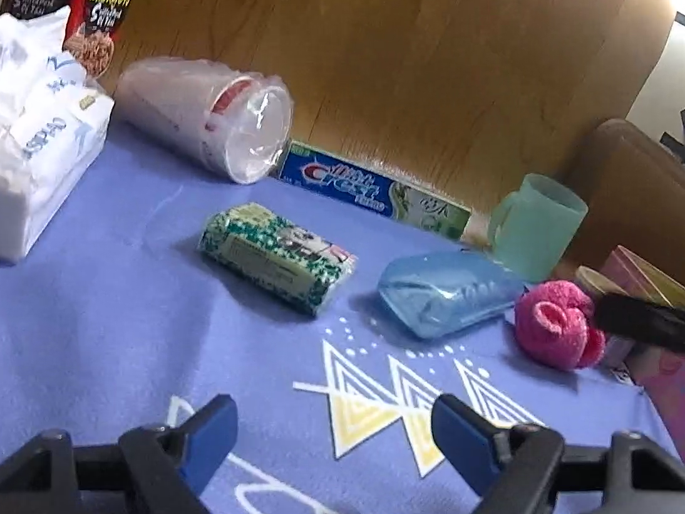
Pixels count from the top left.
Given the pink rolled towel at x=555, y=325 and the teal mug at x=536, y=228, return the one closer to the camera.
Should be the pink rolled towel.

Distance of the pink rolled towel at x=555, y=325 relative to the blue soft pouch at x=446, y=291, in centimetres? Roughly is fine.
Looks like 9 cm.

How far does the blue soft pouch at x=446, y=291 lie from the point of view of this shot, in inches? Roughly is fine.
It's about 11 in away.

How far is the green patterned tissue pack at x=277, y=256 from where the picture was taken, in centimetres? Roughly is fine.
Maybe 23 cm.

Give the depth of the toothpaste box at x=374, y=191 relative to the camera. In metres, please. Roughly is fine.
It's roughly 0.45 m from the lens.

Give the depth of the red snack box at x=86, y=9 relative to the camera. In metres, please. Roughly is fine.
About 0.26 m from the camera.

